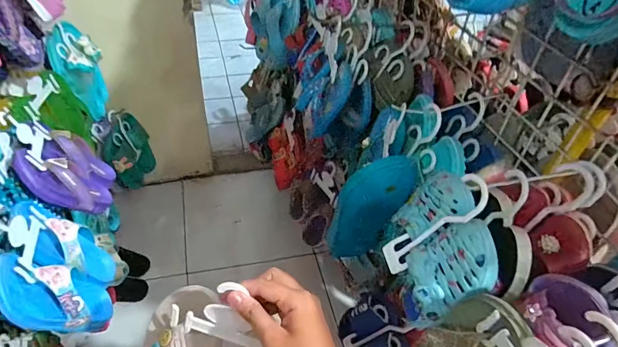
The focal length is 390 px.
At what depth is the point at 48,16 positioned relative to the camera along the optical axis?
1.992 ft

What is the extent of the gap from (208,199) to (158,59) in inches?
20.67

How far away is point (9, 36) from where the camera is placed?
1.899 ft

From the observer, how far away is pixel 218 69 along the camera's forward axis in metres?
2.050

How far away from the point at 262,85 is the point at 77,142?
2.296 feet

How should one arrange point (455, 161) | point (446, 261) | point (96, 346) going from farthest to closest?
point (96, 346) > point (455, 161) > point (446, 261)

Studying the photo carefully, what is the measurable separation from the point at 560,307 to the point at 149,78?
1085 mm

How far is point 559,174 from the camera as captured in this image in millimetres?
470

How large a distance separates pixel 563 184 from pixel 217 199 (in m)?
1.094

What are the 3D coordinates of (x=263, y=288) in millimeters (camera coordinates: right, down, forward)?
(-40, 100, 335)

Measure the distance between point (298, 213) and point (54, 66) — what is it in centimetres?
63.7

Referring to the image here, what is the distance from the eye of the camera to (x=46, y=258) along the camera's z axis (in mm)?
548

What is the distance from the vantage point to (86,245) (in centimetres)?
61.4

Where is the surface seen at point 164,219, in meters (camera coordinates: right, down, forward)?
(-0.483, 0.152, 1.267)

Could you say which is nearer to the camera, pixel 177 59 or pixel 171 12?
pixel 171 12

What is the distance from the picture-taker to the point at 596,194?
46.1 cm

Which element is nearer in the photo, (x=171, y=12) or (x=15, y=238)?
(x=15, y=238)

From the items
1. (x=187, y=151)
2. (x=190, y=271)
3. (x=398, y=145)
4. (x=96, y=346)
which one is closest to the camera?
(x=398, y=145)

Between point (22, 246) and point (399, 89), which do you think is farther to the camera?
point (399, 89)

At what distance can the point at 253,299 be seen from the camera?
0.334 metres

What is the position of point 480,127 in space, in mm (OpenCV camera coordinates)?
(270, -73, 647)

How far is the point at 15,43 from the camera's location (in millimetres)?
586

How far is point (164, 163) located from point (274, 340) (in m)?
1.098
